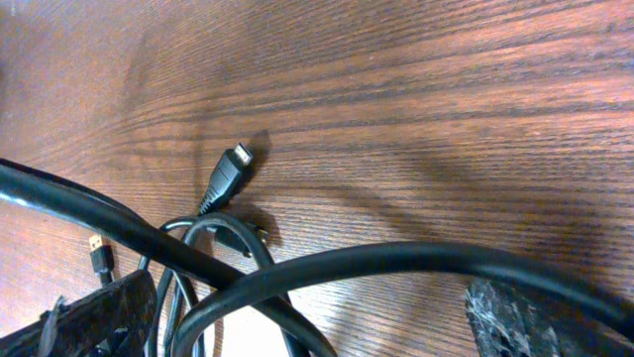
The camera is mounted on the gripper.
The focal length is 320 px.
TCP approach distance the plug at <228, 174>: 71 millimeters.
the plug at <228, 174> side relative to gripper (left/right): Left.
